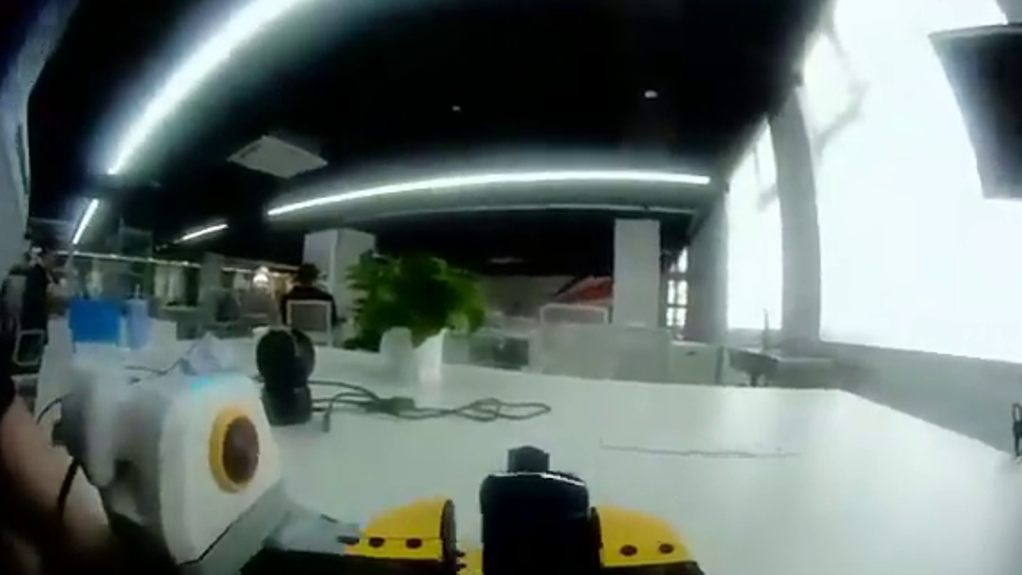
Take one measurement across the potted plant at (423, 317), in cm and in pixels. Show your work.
Actual size ≈ 31.3 cm
Endpoints: (354, 317), (484, 317)
Apparent size = 484 − 354 = 130 px
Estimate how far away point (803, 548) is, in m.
0.211
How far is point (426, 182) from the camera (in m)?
4.032
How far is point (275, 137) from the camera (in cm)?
261.5
